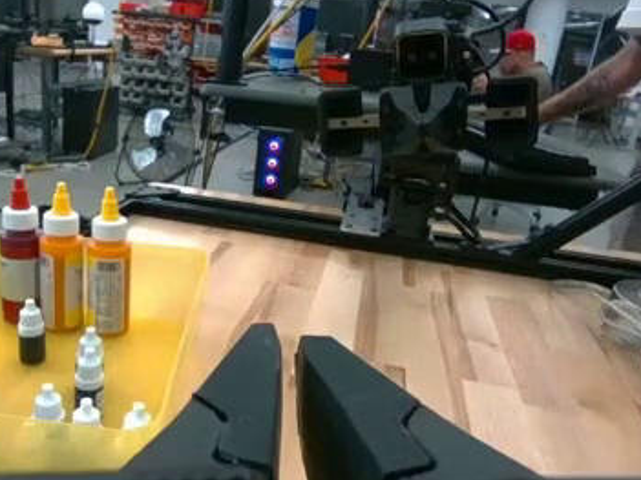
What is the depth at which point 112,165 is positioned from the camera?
11.011ft

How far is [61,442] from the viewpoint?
26.9cm

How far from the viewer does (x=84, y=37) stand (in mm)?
3667

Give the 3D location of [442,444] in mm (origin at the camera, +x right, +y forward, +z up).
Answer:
(13, 67, -23)

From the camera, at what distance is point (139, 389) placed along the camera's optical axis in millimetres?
426

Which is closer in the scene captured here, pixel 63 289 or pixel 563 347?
pixel 63 289

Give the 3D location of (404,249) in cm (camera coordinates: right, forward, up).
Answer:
(10.5, 78.5, -1.2)

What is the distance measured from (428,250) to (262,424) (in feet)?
2.388

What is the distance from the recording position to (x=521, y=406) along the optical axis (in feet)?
1.621

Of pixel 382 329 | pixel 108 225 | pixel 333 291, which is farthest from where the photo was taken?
pixel 333 291

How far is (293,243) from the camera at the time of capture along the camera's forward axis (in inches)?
29.55

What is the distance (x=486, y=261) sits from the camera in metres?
0.767

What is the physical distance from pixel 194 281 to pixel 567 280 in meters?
0.470

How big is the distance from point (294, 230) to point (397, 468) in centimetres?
73.4

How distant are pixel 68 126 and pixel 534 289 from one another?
3523mm

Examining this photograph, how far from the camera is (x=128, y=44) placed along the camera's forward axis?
10.600 feet

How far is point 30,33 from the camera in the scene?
11.236 ft

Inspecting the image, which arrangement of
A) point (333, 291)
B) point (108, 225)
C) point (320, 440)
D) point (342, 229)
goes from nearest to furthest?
point (320, 440) < point (108, 225) < point (333, 291) < point (342, 229)

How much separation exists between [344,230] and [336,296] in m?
0.172

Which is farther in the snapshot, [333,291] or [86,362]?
[333,291]

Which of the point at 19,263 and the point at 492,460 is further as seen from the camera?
the point at 19,263

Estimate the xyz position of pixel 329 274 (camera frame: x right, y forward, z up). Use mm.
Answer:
(8, 671, -39)
